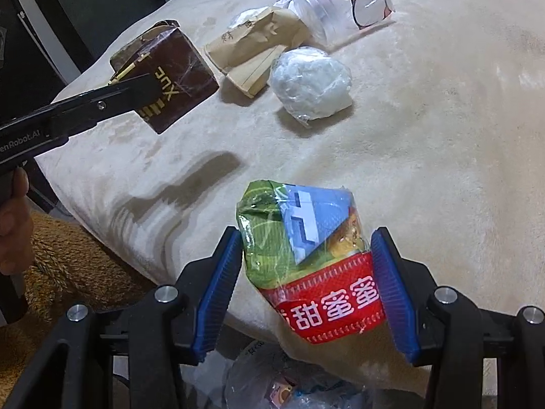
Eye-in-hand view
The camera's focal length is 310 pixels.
[request] How broad is the snack packet at x=309, y=262? Report lengths in centimeters. No need to be exact.
[reply] Roughly 5 centimeters.
[request] What is the depth value of the snack packet at x=309, y=262? Report lengths in centimeters. No need to be exact.
[reply] Roughly 11 centimeters.
